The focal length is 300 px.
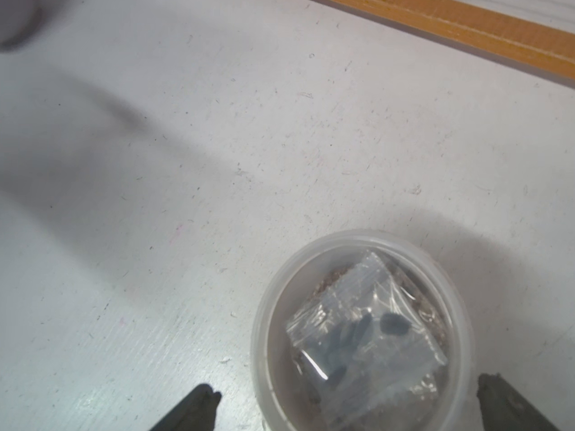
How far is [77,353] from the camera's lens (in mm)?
192

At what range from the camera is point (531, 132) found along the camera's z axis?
150mm

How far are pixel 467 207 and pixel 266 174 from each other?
0.117 meters

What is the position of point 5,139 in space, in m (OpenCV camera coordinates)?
(-0.227, -0.057, 0.278)

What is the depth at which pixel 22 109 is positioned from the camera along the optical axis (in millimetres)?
285

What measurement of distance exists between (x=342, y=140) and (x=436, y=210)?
0.068 metres

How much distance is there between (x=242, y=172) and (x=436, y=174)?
4.60 inches

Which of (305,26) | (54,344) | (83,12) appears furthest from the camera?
(83,12)

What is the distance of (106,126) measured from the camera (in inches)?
9.82

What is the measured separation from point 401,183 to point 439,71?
0.075 m

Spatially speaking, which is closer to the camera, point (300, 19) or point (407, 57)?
point (407, 57)

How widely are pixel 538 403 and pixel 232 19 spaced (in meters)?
0.296

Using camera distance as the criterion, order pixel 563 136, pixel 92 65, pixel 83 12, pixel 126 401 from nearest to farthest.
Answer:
pixel 563 136, pixel 126 401, pixel 92 65, pixel 83 12

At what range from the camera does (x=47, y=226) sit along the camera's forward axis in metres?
0.233

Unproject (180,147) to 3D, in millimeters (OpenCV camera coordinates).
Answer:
(-72, -44, 221)

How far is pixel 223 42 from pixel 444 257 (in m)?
0.216

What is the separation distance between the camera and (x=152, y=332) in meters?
0.182

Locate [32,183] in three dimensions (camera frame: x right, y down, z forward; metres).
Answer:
(-0.188, -0.022, 0.252)

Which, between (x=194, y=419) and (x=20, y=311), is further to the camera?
(x=20, y=311)

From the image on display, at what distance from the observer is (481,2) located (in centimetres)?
17.6

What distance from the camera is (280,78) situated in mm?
214

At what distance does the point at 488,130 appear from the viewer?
15.8 cm

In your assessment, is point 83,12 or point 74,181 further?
point 83,12
